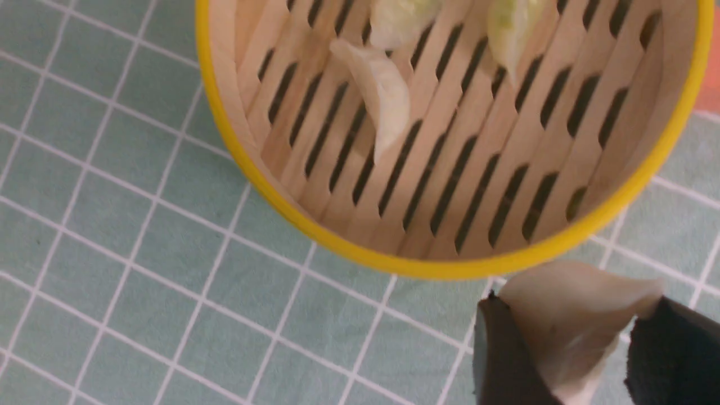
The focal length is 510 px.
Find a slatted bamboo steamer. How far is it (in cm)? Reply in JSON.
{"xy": [523, 159], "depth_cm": 25.3}
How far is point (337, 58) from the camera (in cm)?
26.2
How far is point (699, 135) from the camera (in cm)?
26.9
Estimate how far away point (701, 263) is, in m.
0.265
